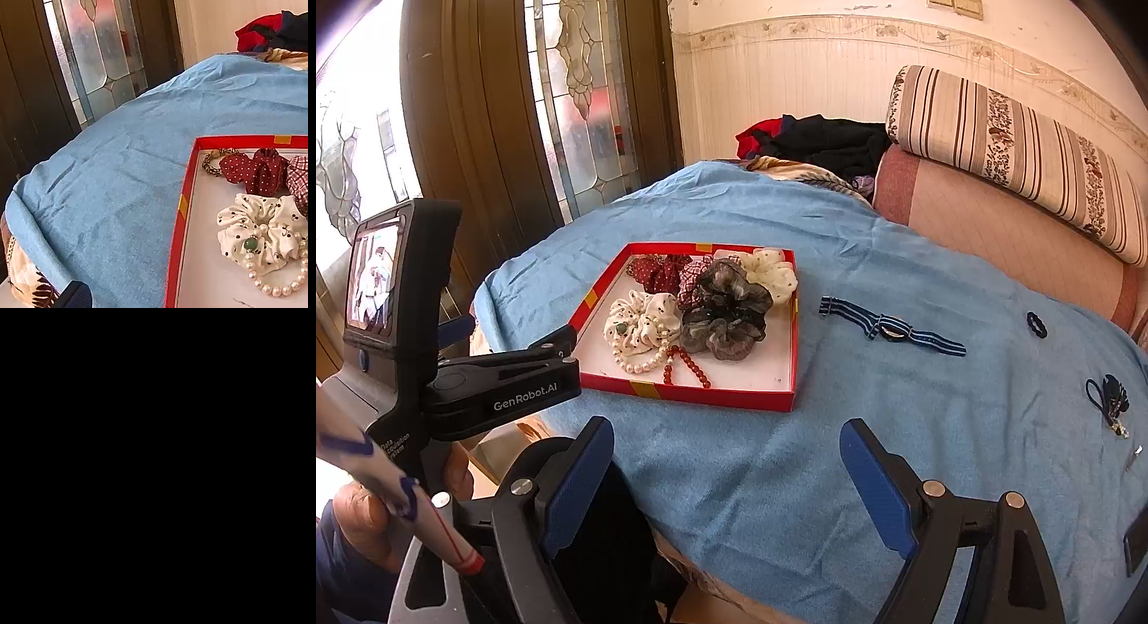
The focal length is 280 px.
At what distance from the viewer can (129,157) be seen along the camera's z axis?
1.466 ft

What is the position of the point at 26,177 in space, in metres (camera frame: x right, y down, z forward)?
(-0.258, 0.035, 0.510)

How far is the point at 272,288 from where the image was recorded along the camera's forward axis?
0.652 ft

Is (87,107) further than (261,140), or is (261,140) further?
(87,107)

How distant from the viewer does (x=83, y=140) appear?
569 mm

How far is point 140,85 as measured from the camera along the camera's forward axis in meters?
1.151

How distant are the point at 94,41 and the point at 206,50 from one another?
1.864 ft

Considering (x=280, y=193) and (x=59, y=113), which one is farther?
(x=59, y=113)

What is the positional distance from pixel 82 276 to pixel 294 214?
237 mm

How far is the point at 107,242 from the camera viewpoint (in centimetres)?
30.9

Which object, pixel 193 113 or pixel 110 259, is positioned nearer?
pixel 110 259

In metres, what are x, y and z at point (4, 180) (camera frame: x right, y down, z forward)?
(-0.487, 0.063, 0.795)

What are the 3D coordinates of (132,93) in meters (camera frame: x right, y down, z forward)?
(-0.094, -0.253, 1.128)

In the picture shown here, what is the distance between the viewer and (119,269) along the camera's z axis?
0.275 metres

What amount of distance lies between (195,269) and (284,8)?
41.01 inches

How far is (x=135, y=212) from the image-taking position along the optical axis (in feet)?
1.103

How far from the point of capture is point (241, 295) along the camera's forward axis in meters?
0.208

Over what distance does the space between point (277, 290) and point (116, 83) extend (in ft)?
3.240

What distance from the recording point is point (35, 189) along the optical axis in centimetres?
45.2

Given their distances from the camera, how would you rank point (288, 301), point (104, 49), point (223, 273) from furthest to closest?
point (104, 49), point (223, 273), point (288, 301)

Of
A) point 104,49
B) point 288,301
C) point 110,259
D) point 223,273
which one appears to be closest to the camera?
point 288,301

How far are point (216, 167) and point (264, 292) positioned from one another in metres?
0.195

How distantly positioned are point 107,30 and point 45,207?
78.2cm
